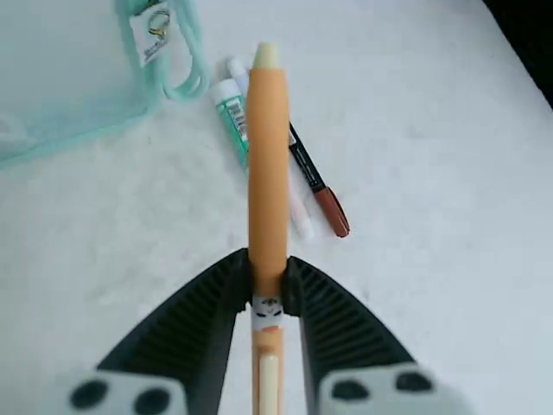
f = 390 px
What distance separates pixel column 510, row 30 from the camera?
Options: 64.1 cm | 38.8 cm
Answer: 38.8 cm
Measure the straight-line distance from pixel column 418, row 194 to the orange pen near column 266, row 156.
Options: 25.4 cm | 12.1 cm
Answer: 25.4 cm
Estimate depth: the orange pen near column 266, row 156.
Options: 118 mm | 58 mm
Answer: 118 mm
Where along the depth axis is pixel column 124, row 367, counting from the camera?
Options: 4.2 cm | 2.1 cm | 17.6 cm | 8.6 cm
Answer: 8.6 cm
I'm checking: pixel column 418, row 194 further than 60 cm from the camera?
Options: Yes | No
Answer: No
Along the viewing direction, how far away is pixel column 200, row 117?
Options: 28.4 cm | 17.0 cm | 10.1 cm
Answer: 28.4 cm
